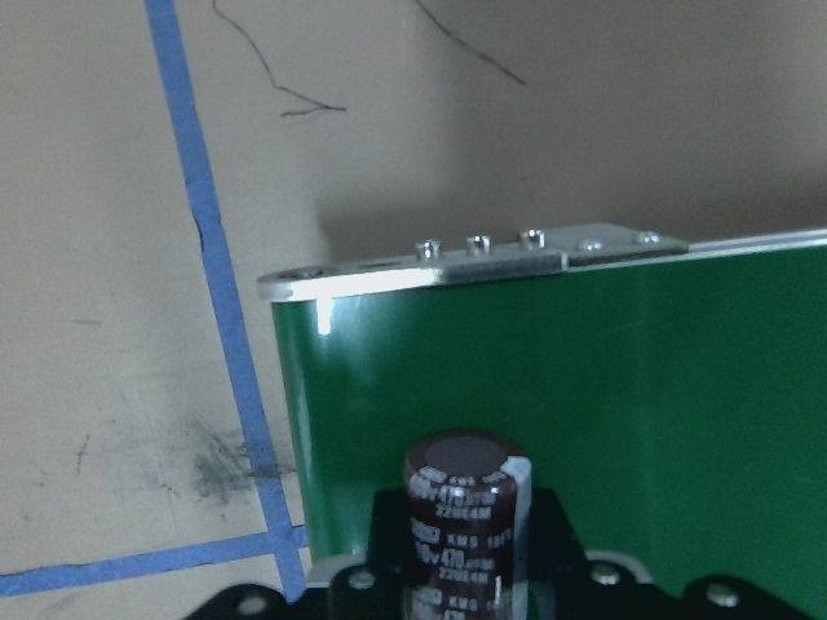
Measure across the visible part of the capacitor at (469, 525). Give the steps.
True size ≈ 2.8 cm
Edge pixels: (410, 525), (527, 525)
Apparent size = 527 − 410 = 117 px
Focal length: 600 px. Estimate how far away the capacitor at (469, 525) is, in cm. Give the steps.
Distance from the camera = focal length × true size ÷ apparent size = 600 × 2.8 ÷ 117 = 14.4 cm
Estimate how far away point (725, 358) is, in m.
0.165
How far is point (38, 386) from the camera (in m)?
0.231
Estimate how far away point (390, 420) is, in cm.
16.5
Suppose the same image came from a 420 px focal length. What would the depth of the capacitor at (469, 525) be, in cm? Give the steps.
Distance from the camera = focal length × true size ÷ apparent size = 420 × 2.8 ÷ 117 = 10.1 cm
